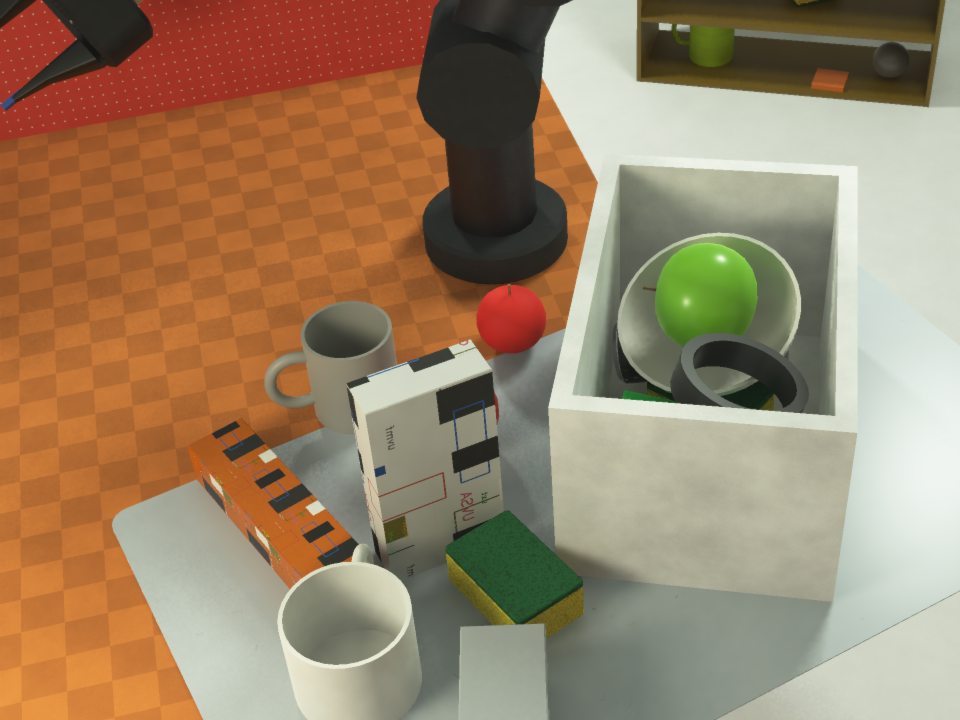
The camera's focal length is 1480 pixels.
In terms of depth, which comes first from the camera: the box @ (427, 454) or the surface at (793, 250)?
Answer: box @ (427, 454)
How much distance separates the camera from the sponge @ (514, 576)? Answer in centimetres.
Answer: 104.7
I want to know how far the surface at (684, 506) is from the camera. Answer in centimetres.
Answer: 102.1
